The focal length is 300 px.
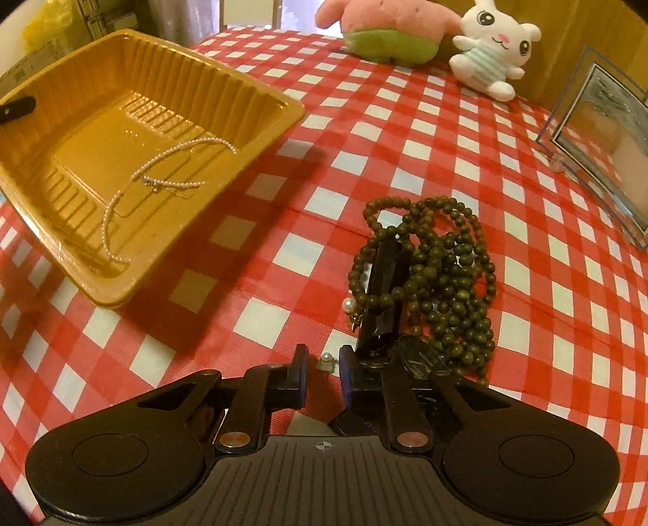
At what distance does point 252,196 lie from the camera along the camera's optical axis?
0.764 feet

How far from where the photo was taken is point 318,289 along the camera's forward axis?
0.20 metres

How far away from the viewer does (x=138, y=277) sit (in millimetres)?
131

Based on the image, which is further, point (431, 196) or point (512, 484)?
point (431, 196)

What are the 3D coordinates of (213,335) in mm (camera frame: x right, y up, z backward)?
(-68, -34, -176)

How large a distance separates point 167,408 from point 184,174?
221 millimetres

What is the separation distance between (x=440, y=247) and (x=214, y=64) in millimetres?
253

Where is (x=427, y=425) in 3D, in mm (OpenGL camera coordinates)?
(24, -33, -61)

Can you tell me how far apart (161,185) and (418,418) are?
253mm

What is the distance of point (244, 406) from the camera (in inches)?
2.72

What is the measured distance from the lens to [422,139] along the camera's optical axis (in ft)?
0.94

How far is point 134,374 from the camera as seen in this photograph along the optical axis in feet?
0.52

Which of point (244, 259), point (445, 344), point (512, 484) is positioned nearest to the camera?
point (512, 484)

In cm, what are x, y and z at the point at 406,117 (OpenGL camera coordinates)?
(9.6, 18.8, -30.7)

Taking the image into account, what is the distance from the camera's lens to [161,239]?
14.2 cm

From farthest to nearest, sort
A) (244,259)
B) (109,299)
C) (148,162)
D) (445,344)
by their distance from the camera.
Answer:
1. (148,162)
2. (244,259)
3. (445,344)
4. (109,299)

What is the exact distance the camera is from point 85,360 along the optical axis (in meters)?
0.16

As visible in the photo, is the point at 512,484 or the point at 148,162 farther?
the point at 148,162

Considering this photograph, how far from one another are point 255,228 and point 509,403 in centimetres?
19.5

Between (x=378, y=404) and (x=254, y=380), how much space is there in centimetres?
3.8

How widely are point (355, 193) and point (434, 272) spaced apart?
0.10 meters

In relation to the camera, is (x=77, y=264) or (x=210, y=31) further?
(x=210, y=31)

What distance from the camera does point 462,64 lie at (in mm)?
328
